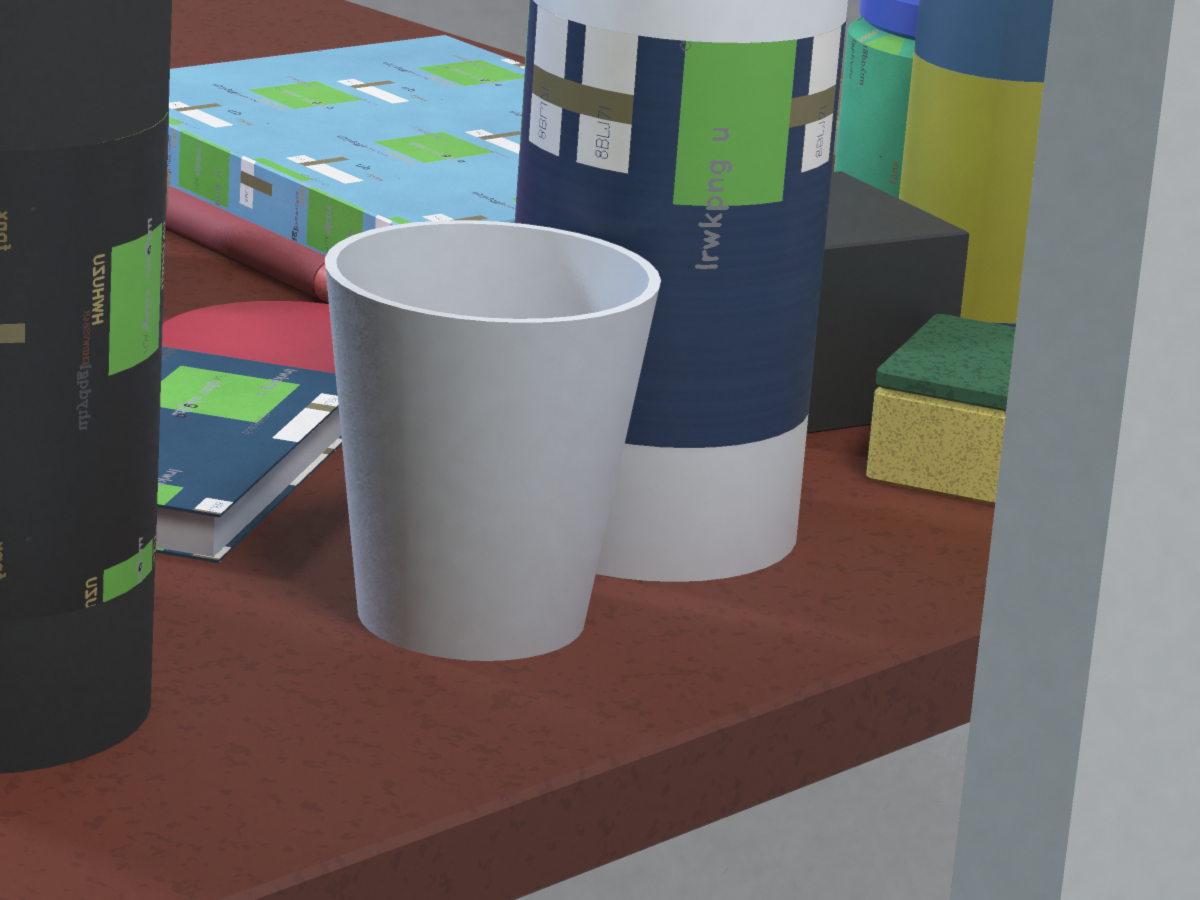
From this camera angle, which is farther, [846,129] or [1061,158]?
[846,129]

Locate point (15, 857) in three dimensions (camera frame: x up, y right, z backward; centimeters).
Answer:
(-9.3, -13.4, -82.7)

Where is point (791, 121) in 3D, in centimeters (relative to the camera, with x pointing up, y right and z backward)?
(8.9, 5.2, -97.7)

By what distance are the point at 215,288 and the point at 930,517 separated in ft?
0.950

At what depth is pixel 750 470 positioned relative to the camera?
1010mm

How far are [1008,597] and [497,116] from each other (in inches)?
33.51

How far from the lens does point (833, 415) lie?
1.138 meters

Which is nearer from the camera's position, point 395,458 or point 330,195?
point 395,458

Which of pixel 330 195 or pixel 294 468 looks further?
pixel 330 195

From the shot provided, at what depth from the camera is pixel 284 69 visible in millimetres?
1400

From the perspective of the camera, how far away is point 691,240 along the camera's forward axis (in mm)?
978

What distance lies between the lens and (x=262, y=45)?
1.557 metres

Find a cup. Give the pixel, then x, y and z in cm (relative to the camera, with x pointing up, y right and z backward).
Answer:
(482, 425), at (0.6, -3.0, -91.8)

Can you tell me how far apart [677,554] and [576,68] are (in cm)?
14.0

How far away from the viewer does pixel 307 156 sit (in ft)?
4.221

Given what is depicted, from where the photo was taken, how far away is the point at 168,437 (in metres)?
1.051

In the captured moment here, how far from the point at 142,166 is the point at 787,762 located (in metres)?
0.242

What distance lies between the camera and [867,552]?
3.425ft
